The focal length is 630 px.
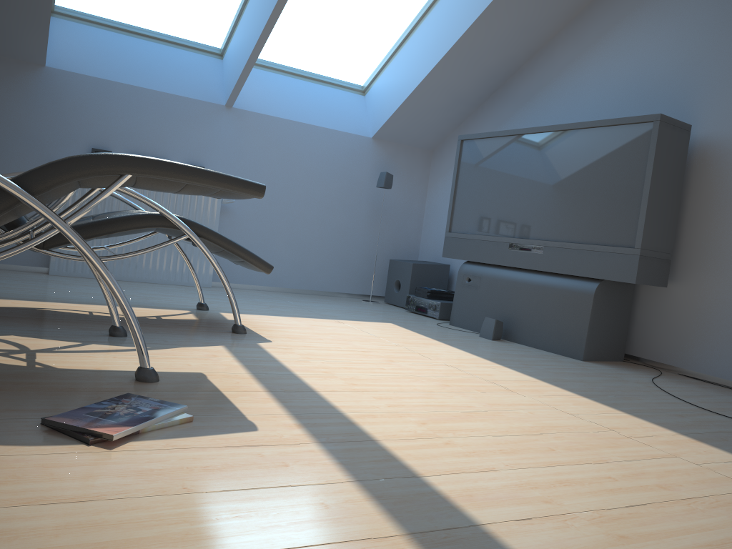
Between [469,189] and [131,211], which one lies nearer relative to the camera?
[131,211]

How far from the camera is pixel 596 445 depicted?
1.95 meters

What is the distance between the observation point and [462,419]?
2057 mm

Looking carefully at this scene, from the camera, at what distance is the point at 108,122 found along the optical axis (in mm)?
4826

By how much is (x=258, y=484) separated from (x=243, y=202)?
427 centimetres

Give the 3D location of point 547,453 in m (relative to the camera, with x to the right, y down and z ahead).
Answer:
(0.52, 0.51, 1.81)

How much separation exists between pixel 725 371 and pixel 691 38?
1.99m

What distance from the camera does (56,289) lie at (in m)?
3.94

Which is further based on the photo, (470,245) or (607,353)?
(470,245)

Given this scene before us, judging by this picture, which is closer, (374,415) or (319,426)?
(319,426)

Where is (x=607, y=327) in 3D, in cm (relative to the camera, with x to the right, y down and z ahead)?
(146, 32, 383)

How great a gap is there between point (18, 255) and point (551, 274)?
3.78 m

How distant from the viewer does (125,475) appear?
1287 millimetres

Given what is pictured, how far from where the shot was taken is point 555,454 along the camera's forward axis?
1803mm

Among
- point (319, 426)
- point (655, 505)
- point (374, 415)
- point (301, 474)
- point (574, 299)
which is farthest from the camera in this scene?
point (574, 299)

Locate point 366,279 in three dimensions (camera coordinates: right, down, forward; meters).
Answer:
(0.00, 0.04, 6.01)

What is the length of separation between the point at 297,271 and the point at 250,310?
1604 millimetres

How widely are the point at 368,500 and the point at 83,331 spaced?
1.86 m

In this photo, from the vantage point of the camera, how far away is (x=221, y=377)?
2206 millimetres

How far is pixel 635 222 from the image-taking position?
11.8 feet

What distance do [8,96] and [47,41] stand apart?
19.7 inches

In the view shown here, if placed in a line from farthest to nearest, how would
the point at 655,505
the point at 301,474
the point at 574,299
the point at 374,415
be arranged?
1. the point at 574,299
2. the point at 374,415
3. the point at 655,505
4. the point at 301,474

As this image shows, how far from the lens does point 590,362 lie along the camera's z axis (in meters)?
3.75
